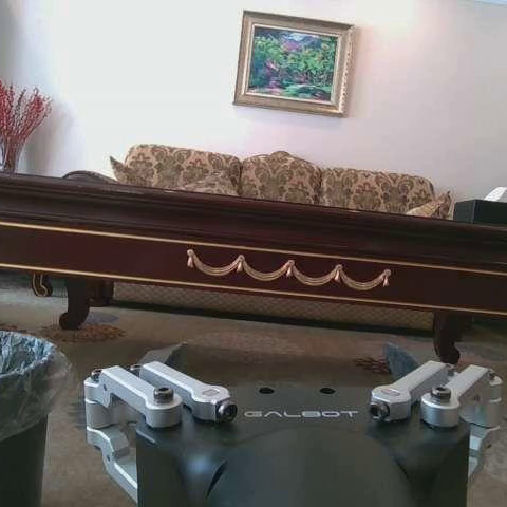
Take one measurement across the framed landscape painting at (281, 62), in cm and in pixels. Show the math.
True size ≈ 77.8 cm
Edge pixels: (239, 57), (348, 70)
Apparent size = √((348 − 239)² + (70 − 57)²) = 110 px
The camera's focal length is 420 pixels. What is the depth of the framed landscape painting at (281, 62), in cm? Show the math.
Distance from the camera = focal length × true size ÷ apparent size = 420 × 77.8 ÷ 110 = 297.1 cm
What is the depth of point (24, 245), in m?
0.890
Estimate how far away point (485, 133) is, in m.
3.000
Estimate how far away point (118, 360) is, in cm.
128.3
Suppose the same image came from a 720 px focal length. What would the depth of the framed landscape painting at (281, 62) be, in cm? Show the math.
Distance from the camera = focal length × true size ÷ apparent size = 720 × 77.8 ÷ 110 = 509.2 cm
